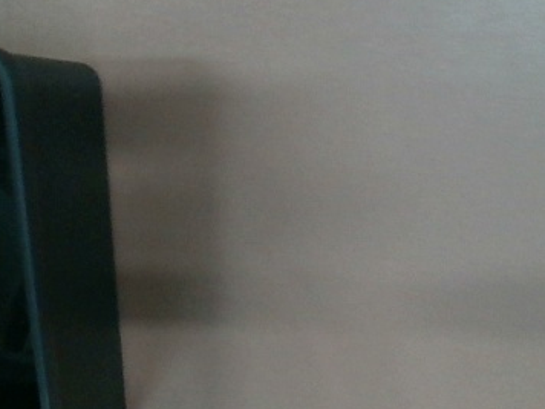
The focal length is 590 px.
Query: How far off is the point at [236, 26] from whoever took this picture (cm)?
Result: 28.9 centimetres.
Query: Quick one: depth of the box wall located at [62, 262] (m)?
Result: 0.241 metres.
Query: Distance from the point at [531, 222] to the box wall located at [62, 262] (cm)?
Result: 21.8 centimetres.
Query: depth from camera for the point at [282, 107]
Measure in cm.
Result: 29.5 centimetres.
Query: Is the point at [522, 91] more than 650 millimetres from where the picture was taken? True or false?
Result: False.
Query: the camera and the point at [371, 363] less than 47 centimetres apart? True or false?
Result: True.
